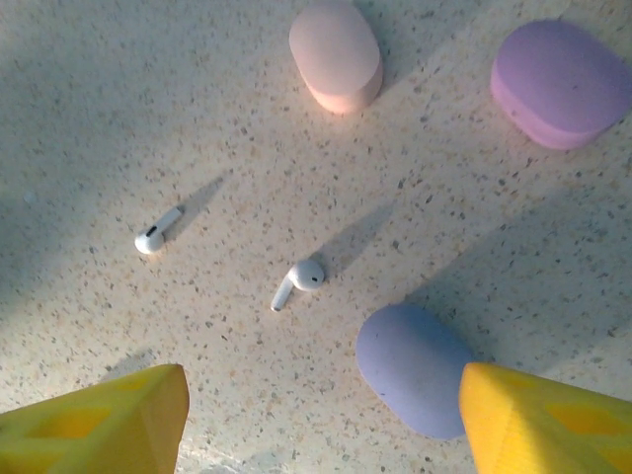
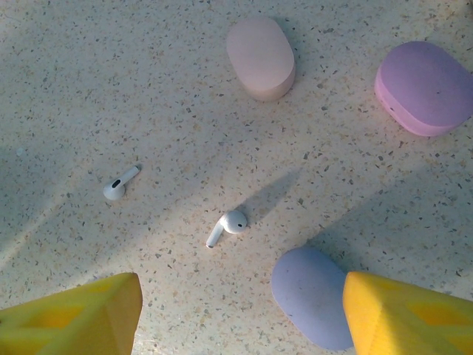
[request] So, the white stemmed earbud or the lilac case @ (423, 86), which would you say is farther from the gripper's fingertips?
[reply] The lilac case.
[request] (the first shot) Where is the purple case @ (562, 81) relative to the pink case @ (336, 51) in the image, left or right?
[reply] Right.
